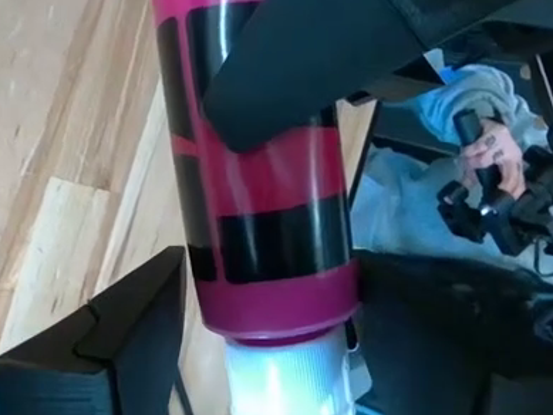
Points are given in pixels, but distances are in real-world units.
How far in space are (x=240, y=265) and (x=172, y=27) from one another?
4.7 cm

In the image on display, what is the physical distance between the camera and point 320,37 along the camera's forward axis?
76mm

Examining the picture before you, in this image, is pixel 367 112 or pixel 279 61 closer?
pixel 279 61

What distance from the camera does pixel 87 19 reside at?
0.18 m

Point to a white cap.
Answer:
(293, 392)

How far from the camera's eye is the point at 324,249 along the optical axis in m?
0.09

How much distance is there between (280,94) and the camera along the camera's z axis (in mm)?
80

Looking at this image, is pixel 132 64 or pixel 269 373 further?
pixel 132 64

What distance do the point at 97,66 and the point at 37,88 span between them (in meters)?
0.03

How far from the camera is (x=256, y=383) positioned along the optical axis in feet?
0.31

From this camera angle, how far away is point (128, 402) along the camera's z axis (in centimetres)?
6.3

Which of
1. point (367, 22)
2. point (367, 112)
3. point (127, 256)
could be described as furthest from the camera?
point (367, 112)

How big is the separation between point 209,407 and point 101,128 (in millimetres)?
249

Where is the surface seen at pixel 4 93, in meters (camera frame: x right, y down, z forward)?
(-0.100, -0.042, 0.159)

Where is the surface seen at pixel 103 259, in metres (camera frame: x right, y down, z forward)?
(-0.087, 0.026, 0.223)

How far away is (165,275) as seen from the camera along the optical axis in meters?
0.09

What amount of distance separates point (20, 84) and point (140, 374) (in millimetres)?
142

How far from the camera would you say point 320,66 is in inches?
3.05
